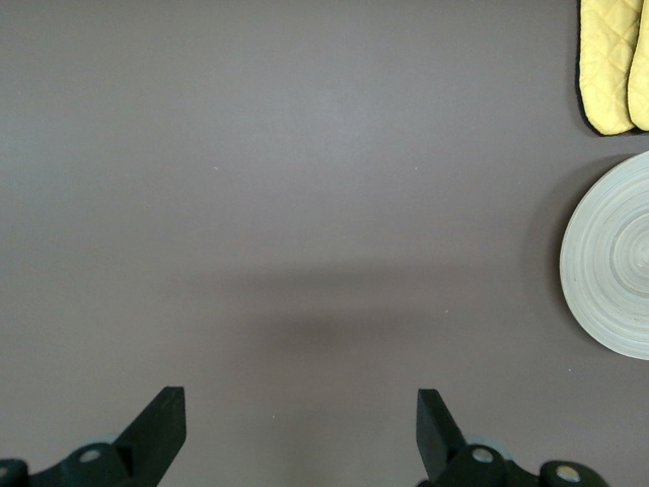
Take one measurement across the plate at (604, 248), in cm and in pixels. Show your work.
Physical size ≈ 23.9 cm
Opposite edges: (604, 175), (604, 345)
Size in the image = 345 − 175 = 170 px
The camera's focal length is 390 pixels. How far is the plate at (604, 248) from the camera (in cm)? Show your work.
Distance = focal length × physical size ÷ size in the image = 390 × 23.9 ÷ 170 = 54.8 cm
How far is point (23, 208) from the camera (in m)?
0.566
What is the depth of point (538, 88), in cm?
52.6
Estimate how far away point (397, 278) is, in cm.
56.9
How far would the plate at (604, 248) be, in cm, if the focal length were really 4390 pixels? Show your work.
Distance = focal length × physical size ÷ size in the image = 4390 × 23.9 ÷ 170 = 617.2 cm
